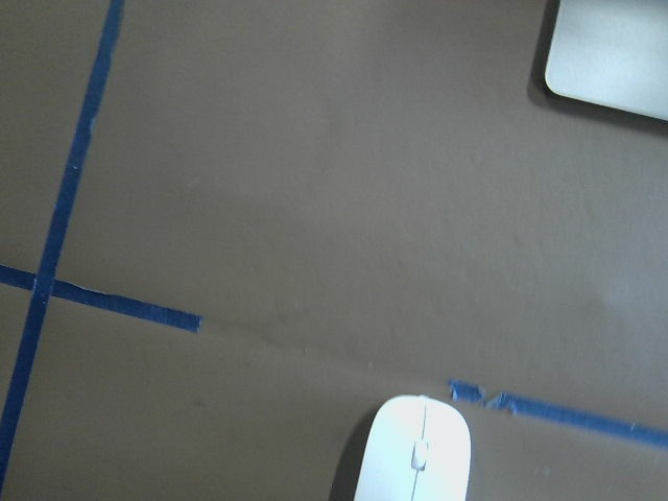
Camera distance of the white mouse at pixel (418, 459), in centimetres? The depth of the white mouse at pixel (418, 459) is 25.3 cm.
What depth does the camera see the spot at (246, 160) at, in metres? The range from the camera to the spot at (246, 160) is 0.275 m.
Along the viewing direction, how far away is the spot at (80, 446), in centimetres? The range from the camera to the spot at (80, 446) is 27.6 cm.
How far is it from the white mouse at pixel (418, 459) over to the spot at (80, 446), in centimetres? Straight-line distance, the white mouse at pixel (418, 459) to the spot at (80, 446): 18.9 cm.
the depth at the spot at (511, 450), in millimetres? Along the camera's viewing axis, the spot at (511, 450) is 277 mm out.
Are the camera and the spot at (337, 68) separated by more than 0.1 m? Yes
